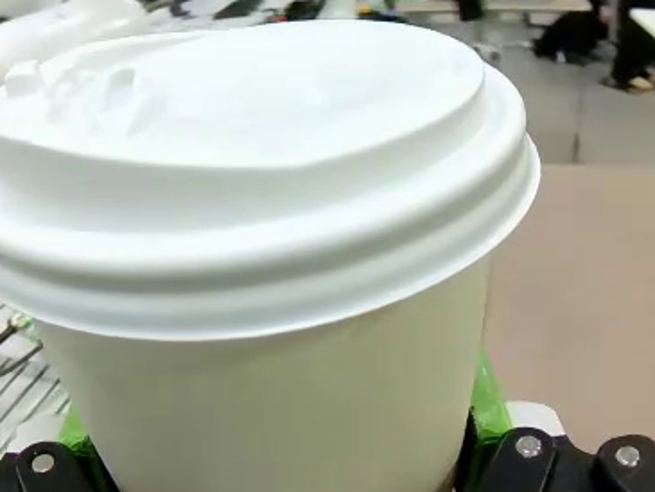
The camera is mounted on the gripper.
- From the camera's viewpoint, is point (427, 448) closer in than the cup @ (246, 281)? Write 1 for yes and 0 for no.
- 0
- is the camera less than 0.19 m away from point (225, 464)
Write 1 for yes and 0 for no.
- 1
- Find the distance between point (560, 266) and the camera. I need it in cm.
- 59.7 cm.
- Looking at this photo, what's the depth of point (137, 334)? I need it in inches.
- 2.7 in.
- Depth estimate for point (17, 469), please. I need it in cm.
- 9.6 cm.
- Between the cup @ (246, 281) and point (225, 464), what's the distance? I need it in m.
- 0.033 m.
